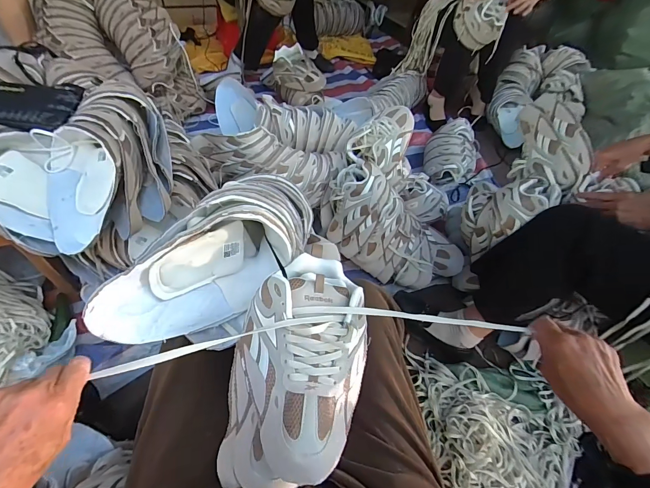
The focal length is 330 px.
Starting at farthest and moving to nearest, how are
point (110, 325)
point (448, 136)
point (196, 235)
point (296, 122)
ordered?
1. point (448, 136)
2. point (296, 122)
3. point (196, 235)
4. point (110, 325)

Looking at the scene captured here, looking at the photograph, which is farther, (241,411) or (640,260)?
(640,260)

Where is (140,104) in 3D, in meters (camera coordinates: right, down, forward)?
(-0.357, -0.269, 0.638)

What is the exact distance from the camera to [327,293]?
0.409 metres

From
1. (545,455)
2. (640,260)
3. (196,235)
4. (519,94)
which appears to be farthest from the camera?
(519,94)

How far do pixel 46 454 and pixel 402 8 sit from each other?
2.085m

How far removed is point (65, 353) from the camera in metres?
0.786

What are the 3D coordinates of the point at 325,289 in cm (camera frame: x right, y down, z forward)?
(0.0, 5.7, 41.2)

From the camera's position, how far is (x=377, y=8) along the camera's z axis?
1733mm

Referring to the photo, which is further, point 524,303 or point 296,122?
point 296,122

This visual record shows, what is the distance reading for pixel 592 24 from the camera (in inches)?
62.83

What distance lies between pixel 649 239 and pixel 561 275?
0.159 metres

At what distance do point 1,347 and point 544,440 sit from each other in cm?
125.3

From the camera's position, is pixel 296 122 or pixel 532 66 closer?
pixel 296 122

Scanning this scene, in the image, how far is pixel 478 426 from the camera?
0.739 meters

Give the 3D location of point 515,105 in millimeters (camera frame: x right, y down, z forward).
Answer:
(796, -576, 1385)

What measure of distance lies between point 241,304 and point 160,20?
1.250 meters

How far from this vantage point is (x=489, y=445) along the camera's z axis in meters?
0.711

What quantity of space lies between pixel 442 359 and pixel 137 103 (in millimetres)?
919

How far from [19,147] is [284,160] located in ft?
1.811

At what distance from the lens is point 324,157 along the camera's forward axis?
95.9 cm

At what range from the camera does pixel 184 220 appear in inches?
16.06

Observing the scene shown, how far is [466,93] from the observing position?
1526 mm
